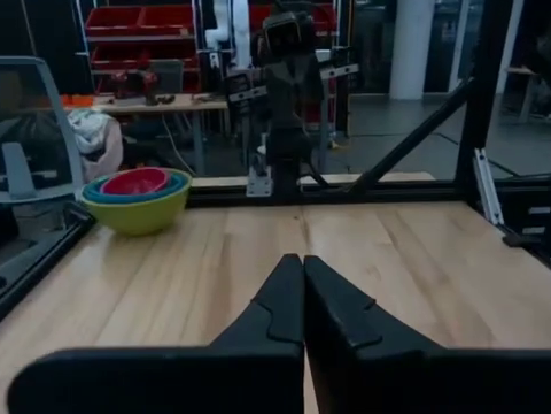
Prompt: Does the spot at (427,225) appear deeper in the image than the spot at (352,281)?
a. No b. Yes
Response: b

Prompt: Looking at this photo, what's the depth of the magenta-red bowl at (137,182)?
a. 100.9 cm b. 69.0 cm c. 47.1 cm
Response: b

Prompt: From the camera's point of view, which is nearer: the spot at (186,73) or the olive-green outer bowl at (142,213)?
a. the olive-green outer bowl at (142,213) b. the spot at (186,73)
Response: a

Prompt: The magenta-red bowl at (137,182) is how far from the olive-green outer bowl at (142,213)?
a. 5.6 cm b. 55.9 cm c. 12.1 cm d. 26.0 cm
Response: c

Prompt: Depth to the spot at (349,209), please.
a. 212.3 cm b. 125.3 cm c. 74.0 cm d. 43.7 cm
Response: c

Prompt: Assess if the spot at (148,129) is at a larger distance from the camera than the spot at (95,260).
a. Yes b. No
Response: a

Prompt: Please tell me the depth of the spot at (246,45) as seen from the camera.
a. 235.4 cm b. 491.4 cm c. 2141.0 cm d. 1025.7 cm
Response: a

